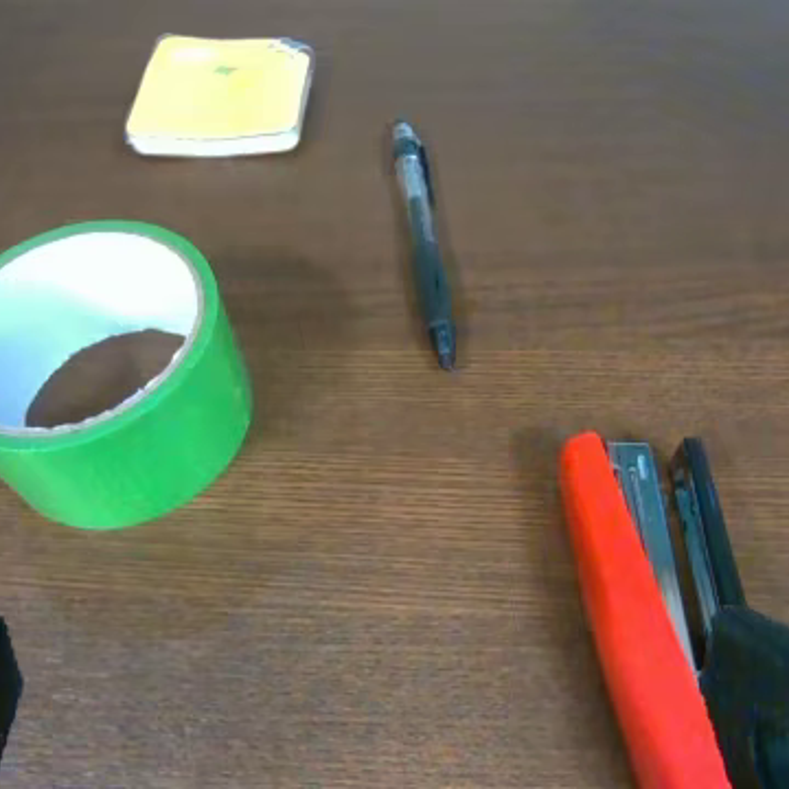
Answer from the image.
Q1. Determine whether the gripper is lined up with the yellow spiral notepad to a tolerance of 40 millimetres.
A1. No.

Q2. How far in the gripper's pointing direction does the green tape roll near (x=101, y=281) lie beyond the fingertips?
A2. 168 millimetres.

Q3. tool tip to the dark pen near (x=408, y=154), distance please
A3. 260 millimetres.

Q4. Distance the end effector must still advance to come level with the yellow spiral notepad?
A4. 308 millimetres.

